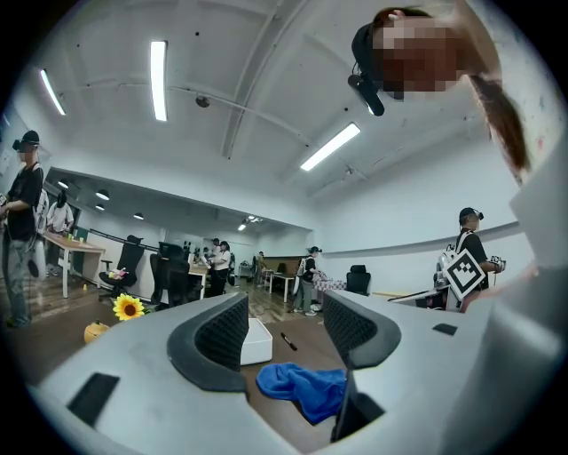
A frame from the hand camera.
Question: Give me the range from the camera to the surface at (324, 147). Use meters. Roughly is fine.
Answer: Roughly 1.82 m

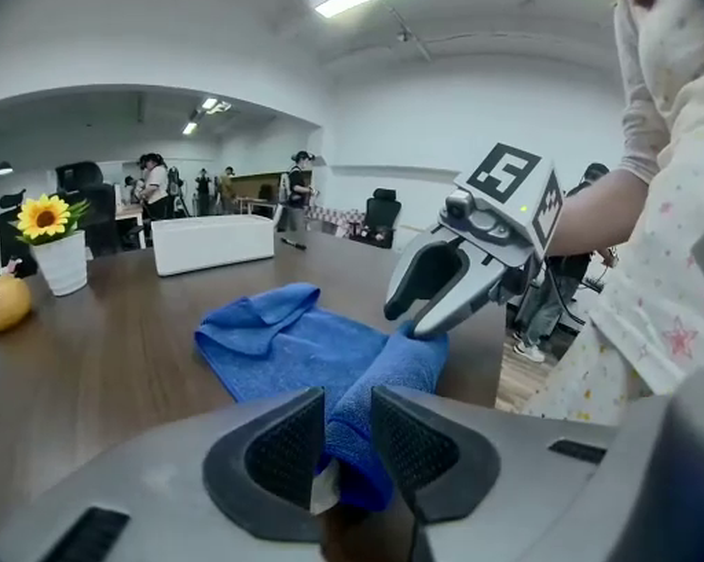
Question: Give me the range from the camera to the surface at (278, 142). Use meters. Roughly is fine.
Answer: Roughly 3.64 m

